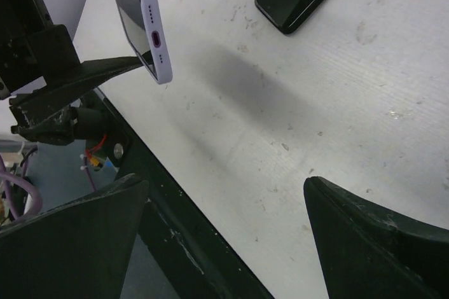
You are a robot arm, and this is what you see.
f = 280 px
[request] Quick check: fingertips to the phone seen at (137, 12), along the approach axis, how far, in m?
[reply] 0.112 m in the pointing direction.
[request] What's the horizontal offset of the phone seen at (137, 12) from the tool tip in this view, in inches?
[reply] Roughly 2.4 in to the left for the phone seen at (137, 12).
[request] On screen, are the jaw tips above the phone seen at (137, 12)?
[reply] No.
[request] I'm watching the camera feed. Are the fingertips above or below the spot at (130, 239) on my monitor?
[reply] In the picture, the fingertips are above the spot at (130, 239).
